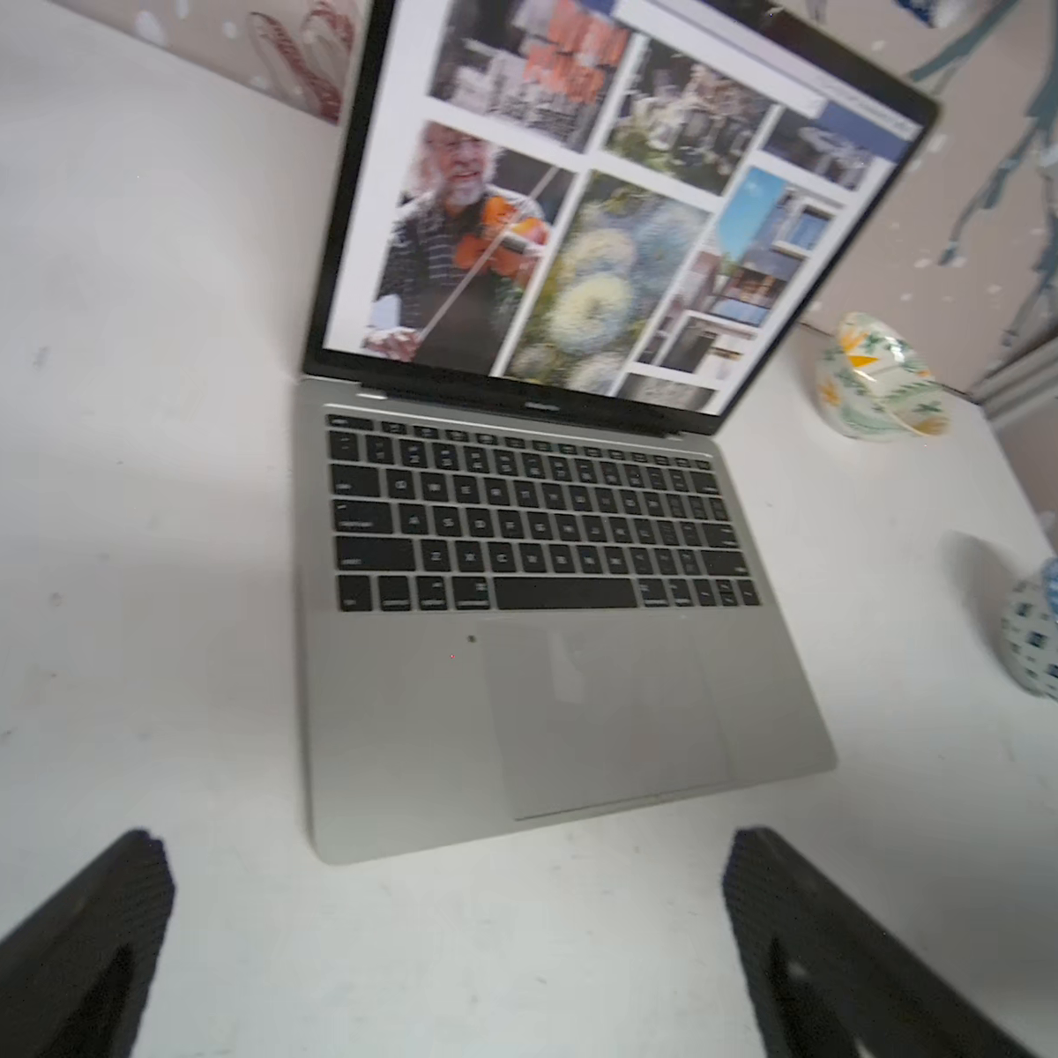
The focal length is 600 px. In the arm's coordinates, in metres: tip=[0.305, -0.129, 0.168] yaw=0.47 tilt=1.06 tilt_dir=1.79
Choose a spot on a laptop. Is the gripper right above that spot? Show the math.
Laptop: pixel (617, 174)
Going straight down, the gripper lands at: (278, 876)
Offset right in the image ≈ 0.097 m
Offset up in the image ≈ 0.271 m
Image right, in the arm's axes = (cos(yaw), sin(yaw)) = (cos(0.47), sin(0.47)) = (0.892, 0.453)
Image up, in the arm's axes = (-sin(yaw), cos(yaw)) = (-0.453, 0.892)
Move = offset right × image right + offset up × image up = 0.097 × (0.892, 0.453) + 0.271 × (-0.453, 0.892) = (-0.036, 0.286) m
Target = tip + move = (0.305, -0.129) + (-0.036, 0.286) = (0.269, 0.157) m
Distance to move = √((-0.036)² + 0.286²) = 0.288 m
Lined up (within 0.02 m)? 0.288 ≥ 0.02, so no
